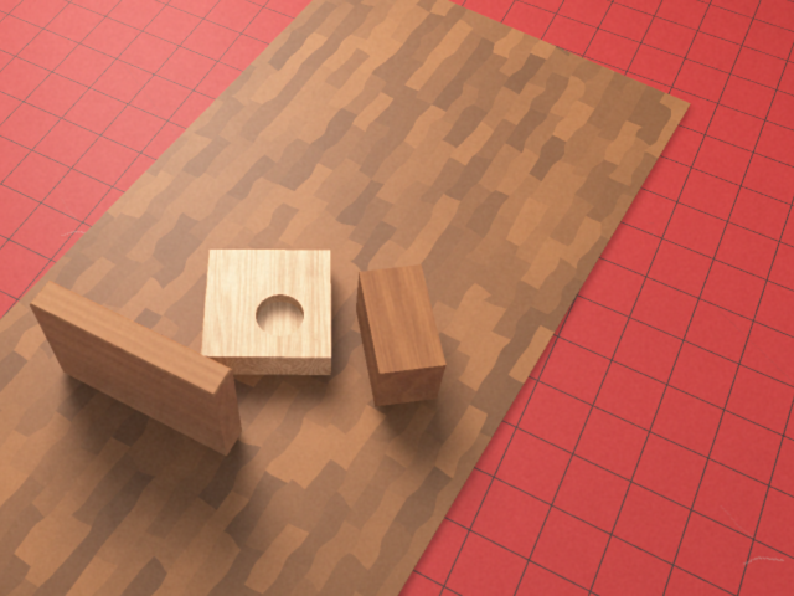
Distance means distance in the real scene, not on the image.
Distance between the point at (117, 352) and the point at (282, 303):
10 cm
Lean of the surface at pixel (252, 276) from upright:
90°
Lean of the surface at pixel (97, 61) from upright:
90°
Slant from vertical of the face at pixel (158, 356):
90°
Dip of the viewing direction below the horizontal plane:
58°
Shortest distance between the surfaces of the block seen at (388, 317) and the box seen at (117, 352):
7 cm
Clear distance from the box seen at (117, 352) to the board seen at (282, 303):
2 cm
